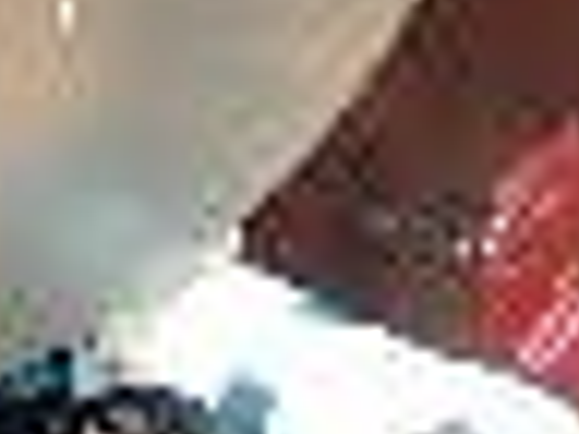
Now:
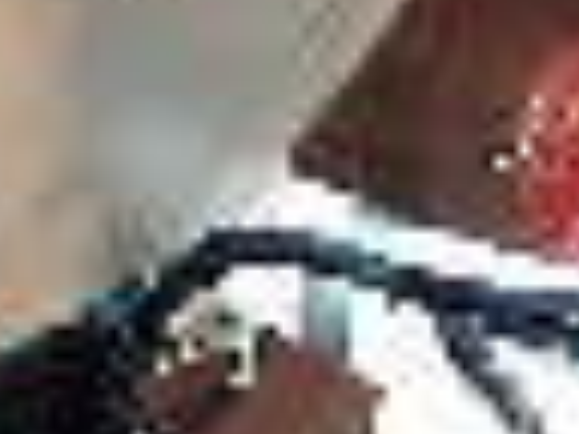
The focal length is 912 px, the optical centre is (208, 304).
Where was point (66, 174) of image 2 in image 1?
[2, 238]
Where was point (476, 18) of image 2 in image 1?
[440, 107]
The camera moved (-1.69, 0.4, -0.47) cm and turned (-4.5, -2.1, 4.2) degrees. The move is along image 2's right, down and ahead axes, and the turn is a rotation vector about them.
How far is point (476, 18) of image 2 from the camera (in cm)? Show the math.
Match in image 1: (440, 107)
Lens distortion: too large to triangulate
Estimated depth ≈ 185.2 cm
